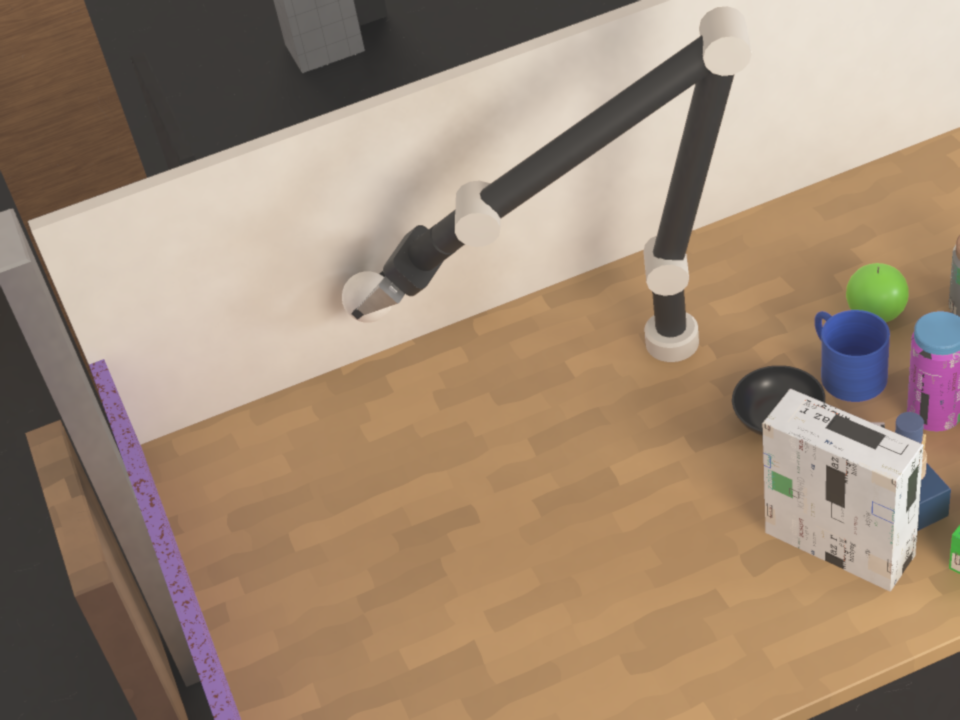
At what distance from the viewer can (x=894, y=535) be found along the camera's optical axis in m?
1.93

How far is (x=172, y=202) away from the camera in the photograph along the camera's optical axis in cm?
209.2

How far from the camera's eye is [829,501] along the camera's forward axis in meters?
1.96

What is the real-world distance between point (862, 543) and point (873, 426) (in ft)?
0.48

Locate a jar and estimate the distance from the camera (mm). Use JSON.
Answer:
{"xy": [935, 371], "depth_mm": 2074}

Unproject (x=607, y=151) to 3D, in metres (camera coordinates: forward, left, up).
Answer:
(2.310, -0.170, 0.278)

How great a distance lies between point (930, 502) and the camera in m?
2.03

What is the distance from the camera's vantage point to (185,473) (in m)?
2.28

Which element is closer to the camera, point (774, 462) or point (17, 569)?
point (774, 462)

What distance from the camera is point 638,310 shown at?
2375mm

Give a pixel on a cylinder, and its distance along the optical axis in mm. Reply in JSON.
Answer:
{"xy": [910, 426], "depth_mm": 1990}

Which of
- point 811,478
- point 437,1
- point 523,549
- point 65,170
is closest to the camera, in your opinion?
point 811,478

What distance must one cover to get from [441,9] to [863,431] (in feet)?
9.10

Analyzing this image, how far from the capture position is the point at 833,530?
6.538 ft

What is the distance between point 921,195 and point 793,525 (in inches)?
25.65

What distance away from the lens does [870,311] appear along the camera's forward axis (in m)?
2.26

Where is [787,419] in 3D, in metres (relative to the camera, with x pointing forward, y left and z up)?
(1.940, -0.344, -0.067)

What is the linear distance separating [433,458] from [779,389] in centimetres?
45.4

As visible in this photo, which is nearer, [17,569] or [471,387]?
[471,387]
